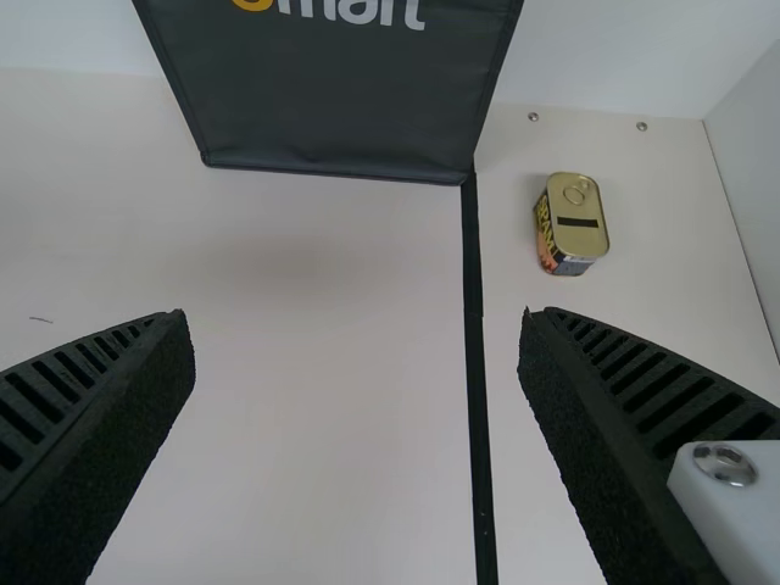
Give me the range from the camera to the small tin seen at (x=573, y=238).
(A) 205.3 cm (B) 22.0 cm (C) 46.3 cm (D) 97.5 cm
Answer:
(C) 46.3 cm
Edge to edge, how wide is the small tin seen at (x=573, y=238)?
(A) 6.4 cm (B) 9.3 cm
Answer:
(A) 6.4 cm
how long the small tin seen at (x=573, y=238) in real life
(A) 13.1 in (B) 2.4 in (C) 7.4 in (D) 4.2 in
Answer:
(D) 4.2 in
